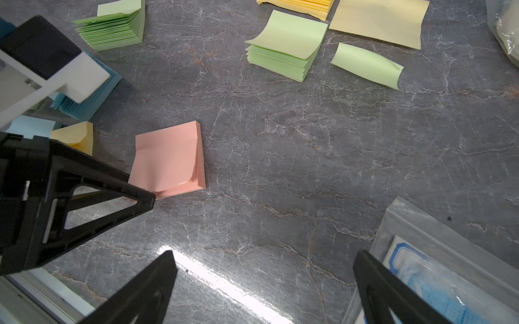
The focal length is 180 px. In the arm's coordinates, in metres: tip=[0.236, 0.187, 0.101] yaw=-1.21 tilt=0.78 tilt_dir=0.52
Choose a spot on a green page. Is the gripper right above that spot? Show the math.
Green page: at (357, 60)
Going straight down, the gripper lands at: (278, 241)
Error right in the picture ≈ 0.096 m
Error up in the picture ≈ 0.189 m
Picture right, in the arm's axes = (cos(yaw), sin(yaw)) = (cos(-1.21), sin(-1.21)) = (0.353, -0.936)
Picture up, in the arm's axes = (-sin(yaw), cos(yaw)) = (0.936, 0.353)
Move = error right × picture right + error up × picture up = 0.096 × (0.353, -0.936) + 0.189 × (0.936, 0.353) = (0.211, -0.023) m
Goal = tip + move = (0.236, 0.187) + (0.211, -0.023) = (0.447, 0.164) m
Distance to move = √(0.211² + (-0.023)²) = 0.212 m
Lined up (within 0.02 m)? 0.212 ≥ 0.02, so no
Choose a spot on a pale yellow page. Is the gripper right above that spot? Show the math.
Pale yellow page: at (388, 20)
Going straight down, the gripper lands at: (278, 241)
Error right in the picture ≈ 0.141 m
Error up in the picture ≈ 0.243 m
Picture right, in the arm's axes = (cos(yaw), sin(yaw)) = (cos(-1.21), sin(-1.21)) = (0.353, -0.936)
Picture up, in the arm's axes = (-sin(yaw), cos(yaw)) = (0.936, 0.353)
Move = error right × picture right + error up × picture up = 0.141 × (0.353, -0.936) + 0.243 × (0.936, 0.353) = (0.277, -0.046) m
Goal = tip + move = (0.236, 0.187) + (0.277, -0.046) = (0.513, 0.141) m
Distance to move = √(0.277² + (-0.046)²) = 0.281 m
Lined up (within 0.02 m)? 0.281 ≥ 0.02, so no
